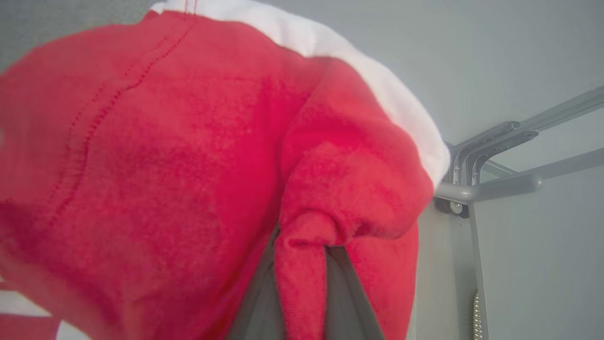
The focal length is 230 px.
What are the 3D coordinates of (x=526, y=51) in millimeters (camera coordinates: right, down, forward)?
(394, -204, 383)

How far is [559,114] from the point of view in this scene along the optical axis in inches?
16.26

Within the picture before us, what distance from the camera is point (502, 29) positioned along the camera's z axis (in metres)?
0.371

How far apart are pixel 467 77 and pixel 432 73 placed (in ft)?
0.222

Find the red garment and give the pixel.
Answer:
(141, 156)

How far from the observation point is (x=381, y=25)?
418mm

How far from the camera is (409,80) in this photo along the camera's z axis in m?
0.499

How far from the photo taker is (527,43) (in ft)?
1.228

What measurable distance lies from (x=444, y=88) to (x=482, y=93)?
2.88 inches

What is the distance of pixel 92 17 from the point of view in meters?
0.137

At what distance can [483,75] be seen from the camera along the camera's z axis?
0.447 m

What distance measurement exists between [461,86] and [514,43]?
0.375ft

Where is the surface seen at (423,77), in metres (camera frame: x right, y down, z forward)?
(0.266, -0.197, 0.497)

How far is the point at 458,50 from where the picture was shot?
1.399 feet
